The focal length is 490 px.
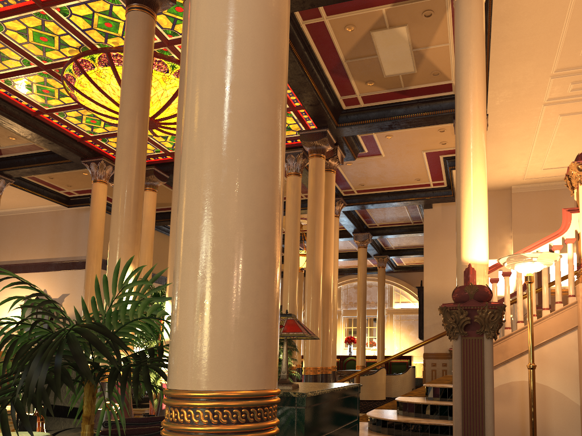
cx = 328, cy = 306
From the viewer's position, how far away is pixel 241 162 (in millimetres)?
1532

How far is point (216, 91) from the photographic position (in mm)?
1552

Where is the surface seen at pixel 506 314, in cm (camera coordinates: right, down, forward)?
(193, 9, 540)

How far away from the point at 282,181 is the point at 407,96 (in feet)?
29.3

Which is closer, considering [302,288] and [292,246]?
[292,246]

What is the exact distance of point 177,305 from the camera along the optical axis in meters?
1.53

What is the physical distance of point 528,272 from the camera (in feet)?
15.2

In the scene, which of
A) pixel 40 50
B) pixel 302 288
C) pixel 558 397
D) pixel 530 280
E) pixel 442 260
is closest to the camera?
pixel 530 280

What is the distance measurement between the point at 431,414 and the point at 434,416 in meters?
0.03

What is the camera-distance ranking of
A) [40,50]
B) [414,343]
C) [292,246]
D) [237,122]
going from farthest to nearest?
[414,343], [292,246], [40,50], [237,122]

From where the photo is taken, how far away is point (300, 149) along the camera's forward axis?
37.1 ft

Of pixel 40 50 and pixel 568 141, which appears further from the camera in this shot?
pixel 568 141

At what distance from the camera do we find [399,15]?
742cm

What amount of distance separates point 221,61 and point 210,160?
0.33m

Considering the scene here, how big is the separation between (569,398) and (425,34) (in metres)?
6.02

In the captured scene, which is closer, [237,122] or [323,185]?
[237,122]

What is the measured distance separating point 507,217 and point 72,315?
46.5 ft

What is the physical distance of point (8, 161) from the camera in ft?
41.8

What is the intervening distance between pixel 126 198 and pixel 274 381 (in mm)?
5056

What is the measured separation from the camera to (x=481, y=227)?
215 inches

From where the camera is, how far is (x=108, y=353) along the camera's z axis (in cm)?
153

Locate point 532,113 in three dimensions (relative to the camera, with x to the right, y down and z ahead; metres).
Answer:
(4.26, -4.10, 10.52)

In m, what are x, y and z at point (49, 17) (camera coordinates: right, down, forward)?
(-4.31, -4.38, 7.48)
